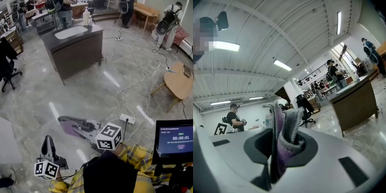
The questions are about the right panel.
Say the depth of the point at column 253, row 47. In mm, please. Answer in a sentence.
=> Relative to the camera, the point at column 253, row 47 sits at a depth of 1130 millimetres.
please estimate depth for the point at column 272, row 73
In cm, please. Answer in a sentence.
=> In this image, the depth of the point at column 272, row 73 is roughly 283.9 centimetres.
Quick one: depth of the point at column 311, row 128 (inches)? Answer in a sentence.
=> The point at column 311, row 128 lies at roughly 63.4 inches from the camera.
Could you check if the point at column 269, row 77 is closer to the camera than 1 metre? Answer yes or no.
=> no
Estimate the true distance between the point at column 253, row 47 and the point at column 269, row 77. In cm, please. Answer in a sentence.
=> distance from the point at column 253, row 47 to the point at column 269, row 77 is roughly 173.5 centimetres
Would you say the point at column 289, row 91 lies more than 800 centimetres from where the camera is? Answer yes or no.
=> no
